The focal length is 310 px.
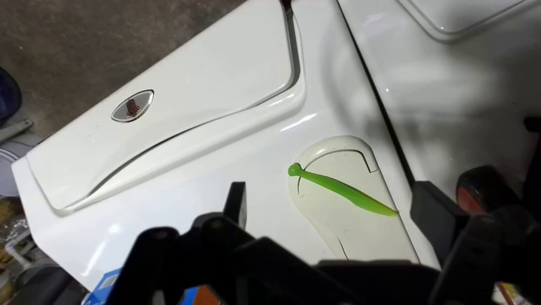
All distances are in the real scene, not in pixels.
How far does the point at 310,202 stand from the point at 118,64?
1.261 meters

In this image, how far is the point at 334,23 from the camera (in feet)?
1.291

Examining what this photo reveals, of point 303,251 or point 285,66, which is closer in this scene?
point 285,66

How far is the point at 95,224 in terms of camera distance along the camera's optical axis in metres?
0.591

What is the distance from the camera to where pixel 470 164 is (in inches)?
16.43

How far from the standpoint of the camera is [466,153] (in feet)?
1.346

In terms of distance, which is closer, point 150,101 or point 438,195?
point 438,195

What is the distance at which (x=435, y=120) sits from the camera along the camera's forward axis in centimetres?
39.5

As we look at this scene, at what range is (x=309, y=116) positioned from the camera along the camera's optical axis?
41.0 cm

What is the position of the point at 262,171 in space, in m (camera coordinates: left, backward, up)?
(0.014, -0.459, -0.026)

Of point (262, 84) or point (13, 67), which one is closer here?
point (262, 84)

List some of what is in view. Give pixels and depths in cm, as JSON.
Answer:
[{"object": "pale panel", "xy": [372, 241], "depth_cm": 48.8}]

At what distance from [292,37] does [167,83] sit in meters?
0.197

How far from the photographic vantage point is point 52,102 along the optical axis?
153.2 cm

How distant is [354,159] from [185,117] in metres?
0.253

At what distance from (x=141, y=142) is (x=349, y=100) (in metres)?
0.329

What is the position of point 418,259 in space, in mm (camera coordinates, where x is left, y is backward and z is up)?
(-236, -502, -171)

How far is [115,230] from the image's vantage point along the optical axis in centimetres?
58.8
